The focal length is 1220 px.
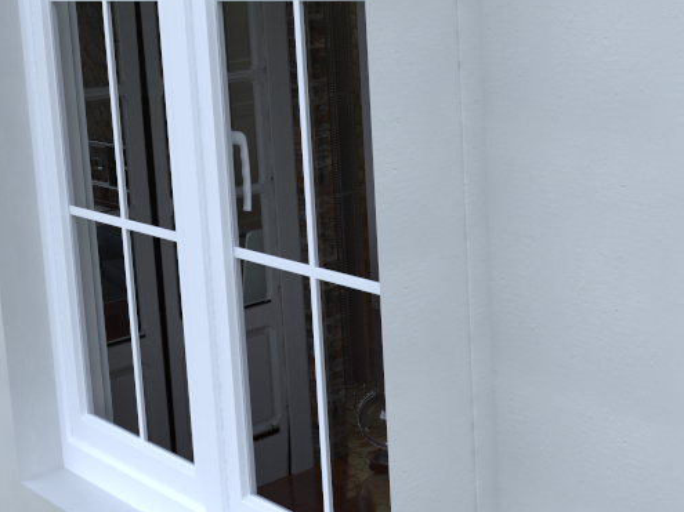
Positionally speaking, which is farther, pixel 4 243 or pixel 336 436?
pixel 336 436

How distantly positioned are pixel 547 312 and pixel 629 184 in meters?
0.30

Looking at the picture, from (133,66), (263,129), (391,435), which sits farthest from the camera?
(263,129)

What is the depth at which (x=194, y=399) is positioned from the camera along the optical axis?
2.86 metres

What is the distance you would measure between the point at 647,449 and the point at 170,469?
53.7 inches

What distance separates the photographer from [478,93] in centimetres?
211

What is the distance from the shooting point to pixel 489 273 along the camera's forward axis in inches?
86.6

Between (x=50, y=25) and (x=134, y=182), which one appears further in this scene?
(x=134, y=182)

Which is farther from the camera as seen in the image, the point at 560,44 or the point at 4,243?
the point at 4,243

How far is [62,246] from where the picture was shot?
322 centimetres

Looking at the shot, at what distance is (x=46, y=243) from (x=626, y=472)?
70.2 inches

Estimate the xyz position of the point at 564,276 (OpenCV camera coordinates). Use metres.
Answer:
(0.38, 0.04, 2.06)

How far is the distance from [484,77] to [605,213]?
1.10 ft

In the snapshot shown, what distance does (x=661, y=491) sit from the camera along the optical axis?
2.00 meters

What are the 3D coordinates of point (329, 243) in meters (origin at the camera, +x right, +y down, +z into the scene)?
(-0.05, -0.05, 4.86)

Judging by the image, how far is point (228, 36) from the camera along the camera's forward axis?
4452 mm

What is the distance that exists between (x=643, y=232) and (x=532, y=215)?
232 mm

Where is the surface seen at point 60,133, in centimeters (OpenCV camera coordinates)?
(-72, -32, 315)

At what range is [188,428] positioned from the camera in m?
4.62

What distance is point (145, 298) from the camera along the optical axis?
439 cm

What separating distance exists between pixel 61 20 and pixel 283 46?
4.85 ft

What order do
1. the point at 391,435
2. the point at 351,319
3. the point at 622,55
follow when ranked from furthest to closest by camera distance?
the point at 351,319 > the point at 391,435 > the point at 622,55

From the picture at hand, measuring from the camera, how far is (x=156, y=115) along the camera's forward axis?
4.30 metres
